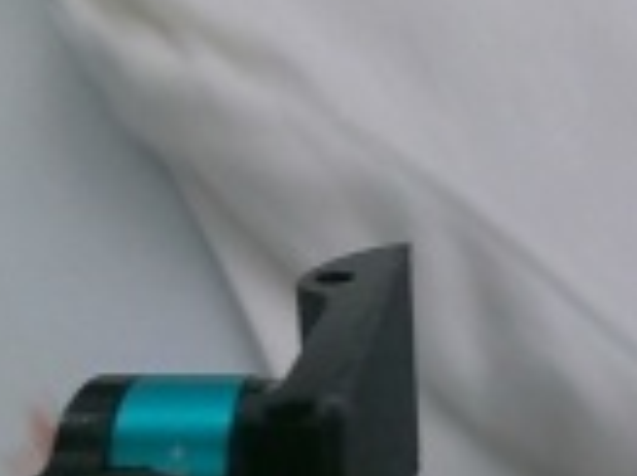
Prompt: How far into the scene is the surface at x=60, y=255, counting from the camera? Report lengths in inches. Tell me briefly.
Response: About 8.1 in from the camera.

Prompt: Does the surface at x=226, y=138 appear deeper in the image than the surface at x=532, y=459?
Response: Yes.

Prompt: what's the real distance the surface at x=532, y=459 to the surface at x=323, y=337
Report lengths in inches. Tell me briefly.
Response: Looks like 3.5 in.

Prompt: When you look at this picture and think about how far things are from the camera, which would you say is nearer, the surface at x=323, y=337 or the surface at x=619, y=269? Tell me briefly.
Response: the surface at x=323, y=337

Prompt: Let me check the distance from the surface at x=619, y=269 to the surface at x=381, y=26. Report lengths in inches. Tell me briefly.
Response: Estimated: 3.2 in.

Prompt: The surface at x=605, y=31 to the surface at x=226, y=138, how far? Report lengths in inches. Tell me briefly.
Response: They're about 3.4 in apart.

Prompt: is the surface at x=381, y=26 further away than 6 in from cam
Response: Yes.

